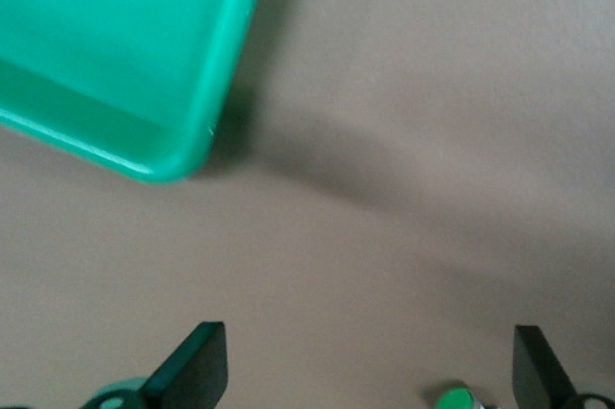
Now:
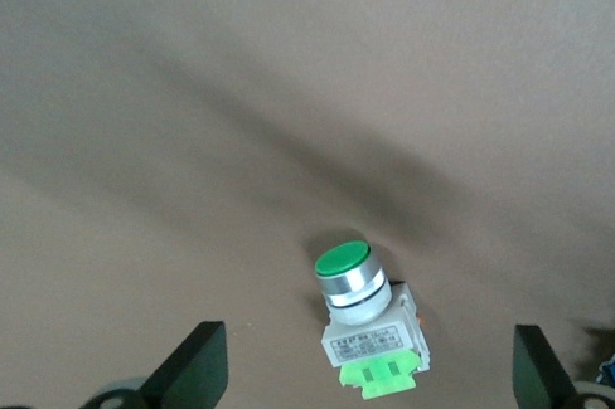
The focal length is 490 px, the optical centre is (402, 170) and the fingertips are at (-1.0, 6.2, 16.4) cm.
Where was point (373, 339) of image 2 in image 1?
out of view
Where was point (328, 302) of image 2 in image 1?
out of view
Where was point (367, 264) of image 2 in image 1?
[475, 408]
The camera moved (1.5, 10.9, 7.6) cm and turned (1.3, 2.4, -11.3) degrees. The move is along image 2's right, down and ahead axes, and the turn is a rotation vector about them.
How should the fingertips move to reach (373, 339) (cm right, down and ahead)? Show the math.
Same point in image 1: out of view, so can't triangulate
Depth by eye: about 19.8 cm
Right of the camera = (x - centre x) * depth / focal length = (373 - 402) * 19.8 / 490 = -1.2 cm
Down from the camera = (y - centre y) * depth / focal length = (339 - 170) * 19.8 / 490 = 6.8 cm
From the fingertips = (right, down, depth) - fingertips = (-1.2, 6.8, 19.8) - (-1.0, 6.2, 16.4) = (-0.2, 0.6, 3.4) cm
Between the fingers? no
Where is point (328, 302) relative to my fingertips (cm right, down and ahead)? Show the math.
Same point in image 1: out of view, so can't triangulate
Depth by eye: about 20.1 cm
Right of the camera = (x - centre x) * depth / focal length = (328 - 402) * 20.1 / 490 = -3.0 cm
Down from the camera = (y - centre y) * depth / focal length = (302 - 170) * 20.1 / 490 = 5.4 cm
From the fingertips = (right, down, depth) - fingertips = (-3.0, 5.4, 20.1) - (-1.0, 6.2, 16.4) = (-2.0, -0.8, 3.7) cm
Between the fingers? no
